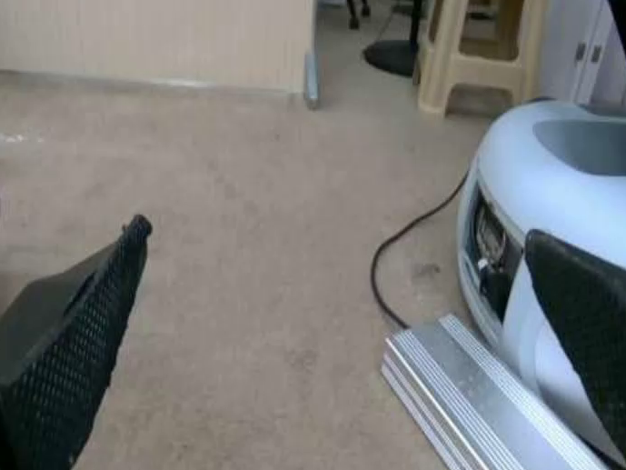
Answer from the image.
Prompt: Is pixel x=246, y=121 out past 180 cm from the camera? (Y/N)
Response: N

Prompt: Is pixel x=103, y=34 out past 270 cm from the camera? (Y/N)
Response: N

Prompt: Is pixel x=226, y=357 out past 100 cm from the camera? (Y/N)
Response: N

